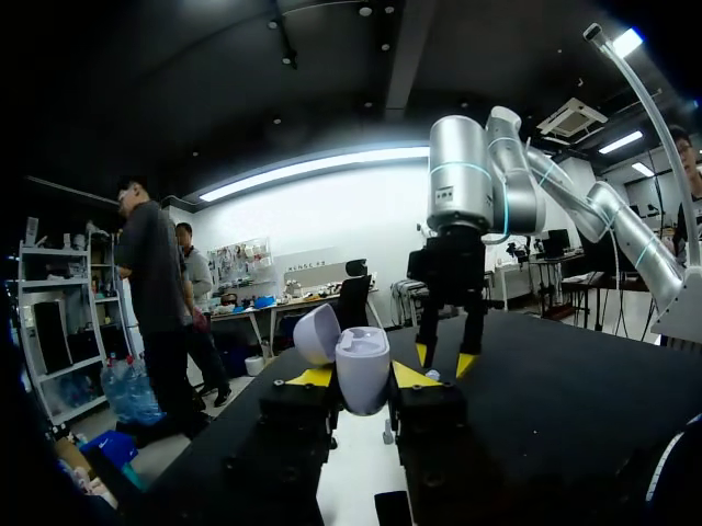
**Estimate the distance between the camera and the surface at (368, 219).
a: 2.23 m
b: 3.17 m**
b

**Check whether the distance from the camera to the surface at (405, 124) is below 4 m.
a: No
b: Yes**
b

**Let me know the depth of the surface at (384, 248).
a: 3.15 m
b: 1.44 m**
a

**How far does the surface at (187, 187) lie from the point of view of this shot?
a: 2.67 m
b: 1.70 m
c: 1.08 m**
a

**Work out how far the surface at (365, 192) is from the surface at (187, 187).
a: 1.33 m
b: 2.91 m
c: 1.96 m
d: 0.90 m**
b

**Distance between the surface at (384, 248) and the surface at (405, 124) please
a: 2.98 m
b: 4.72 m
c: 1.88 m**
c

**Distance from the surface at (529, 119) to the surface at (205, 217)?
a: 5.85 m
b: 8.23 m
c: 16.29 m
d: 11.58 m**
a

